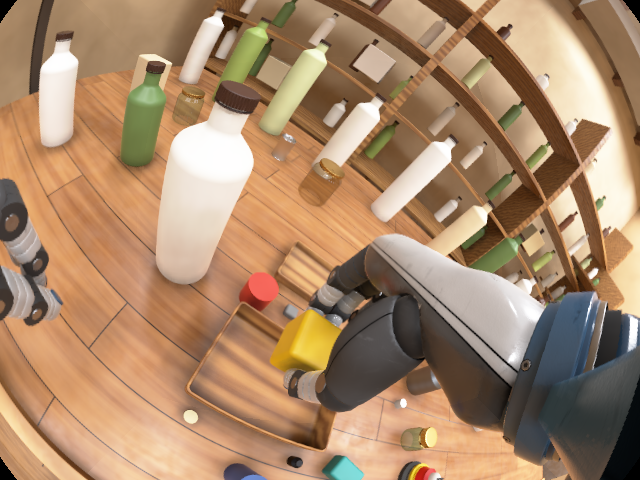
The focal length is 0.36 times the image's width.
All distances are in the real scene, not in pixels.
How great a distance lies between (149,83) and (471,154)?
6.203ft

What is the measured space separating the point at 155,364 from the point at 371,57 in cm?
184.2

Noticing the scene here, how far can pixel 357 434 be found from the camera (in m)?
0.364

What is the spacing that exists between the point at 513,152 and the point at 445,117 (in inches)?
22.74

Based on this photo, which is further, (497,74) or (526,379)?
(497,74)

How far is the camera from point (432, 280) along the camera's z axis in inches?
3.63

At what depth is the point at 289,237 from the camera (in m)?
0.624

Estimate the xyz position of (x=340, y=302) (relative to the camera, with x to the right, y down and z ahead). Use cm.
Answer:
(2.2, 6.7, 24.3)

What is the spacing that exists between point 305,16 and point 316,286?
2.479 metres

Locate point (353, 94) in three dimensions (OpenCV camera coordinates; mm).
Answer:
(319, -1384, 1905)

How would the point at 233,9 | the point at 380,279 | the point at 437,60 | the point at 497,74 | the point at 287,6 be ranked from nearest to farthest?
1. the point at 380,279
2. the point at 437,60
3. the point at 287,6
4. the point at 233,9
5. the point at 497,74

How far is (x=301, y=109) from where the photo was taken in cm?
173.0

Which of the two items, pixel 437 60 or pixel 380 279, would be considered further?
pixel 437 60

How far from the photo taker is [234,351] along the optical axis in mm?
355

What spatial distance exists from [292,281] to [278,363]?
30.9 cm

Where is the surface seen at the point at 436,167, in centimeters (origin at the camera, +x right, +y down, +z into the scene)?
(46.9, -29.2, 82.7)

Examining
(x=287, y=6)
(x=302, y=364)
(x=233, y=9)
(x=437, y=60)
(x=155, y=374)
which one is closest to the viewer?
(x=302, y=364)

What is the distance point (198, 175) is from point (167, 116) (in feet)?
2.267

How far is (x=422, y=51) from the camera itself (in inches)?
40.12

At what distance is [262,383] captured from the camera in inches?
13.59

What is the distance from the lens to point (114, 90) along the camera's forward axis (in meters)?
0.523

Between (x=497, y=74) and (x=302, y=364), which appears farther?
(x=497, y=74)

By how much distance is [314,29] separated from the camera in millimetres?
1592
